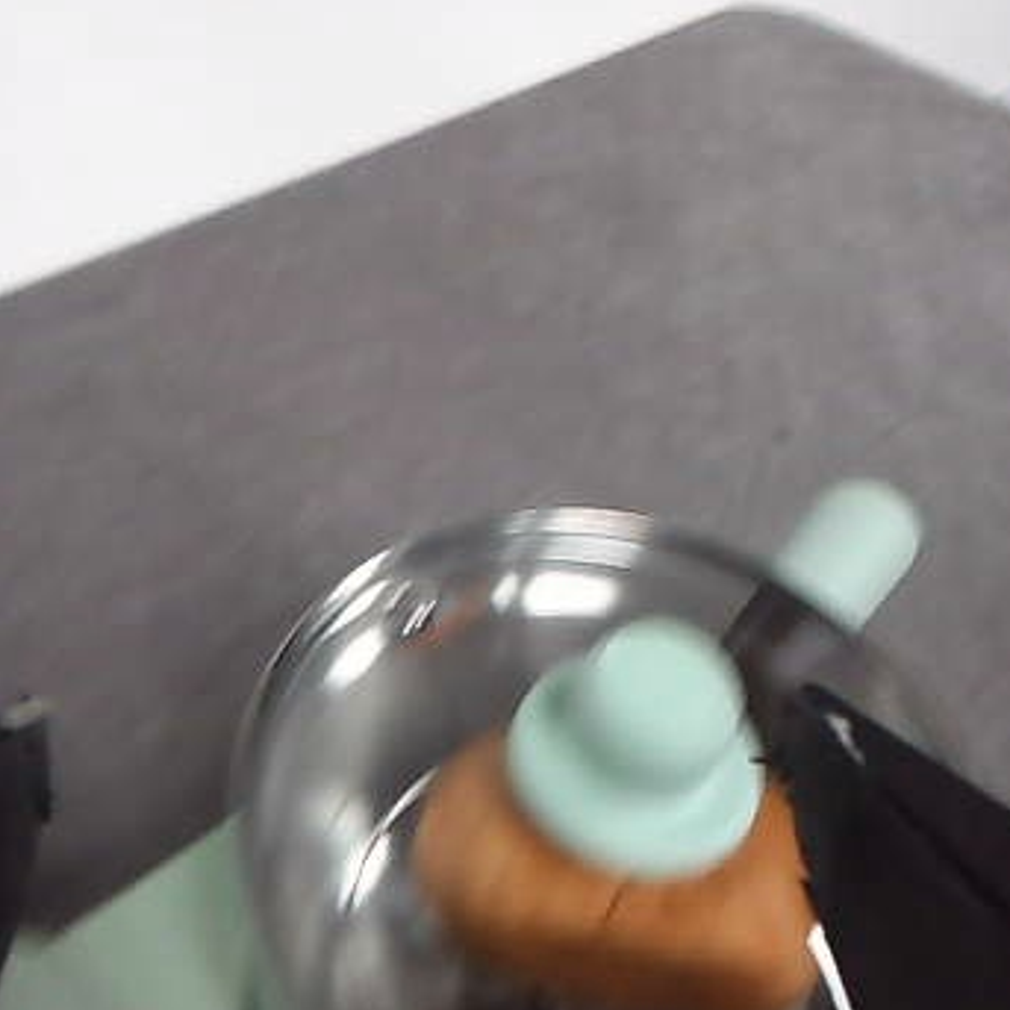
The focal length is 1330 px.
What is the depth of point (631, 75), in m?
0.821
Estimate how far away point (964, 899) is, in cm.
8.7
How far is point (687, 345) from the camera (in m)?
0.628
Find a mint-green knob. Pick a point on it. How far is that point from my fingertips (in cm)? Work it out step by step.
Where the fingertips would meet: pixel (427, 734), depth ~ 12.3 cm
Mint-green knob: pixel (634, 752), depth ~ 24.6 cm
Ahead = object depth - fingertip depth = 24.6 - 12.3 = 12.3 cm
Right of the fingertips ~ 3.9 cm
Down from the fingertips ~ 3.3 cm
Straight-line distance = sqrt(ahead**2 + right**2 + down**2) = sqrt(12.3**2 + 3.9**2 + 3.3**2) = 13.3 cm
